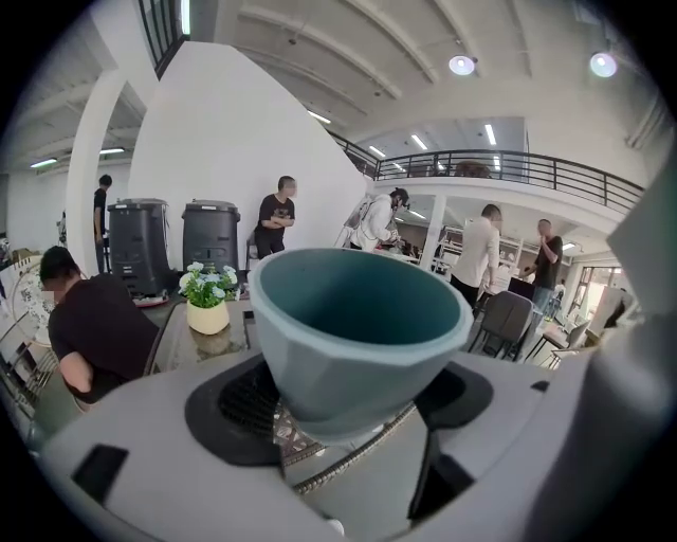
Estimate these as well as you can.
range to the point at (368, 221) (m)	1.78
camera depth of the point at (386, 132) (m)	4.82
depth at the point at (430, 249) (m)	3.79
point-to-point distance the point at (463, 143)–the point at (226, 156) (m)	6.76
the point at (440, 184) camera distance (m)	3.39
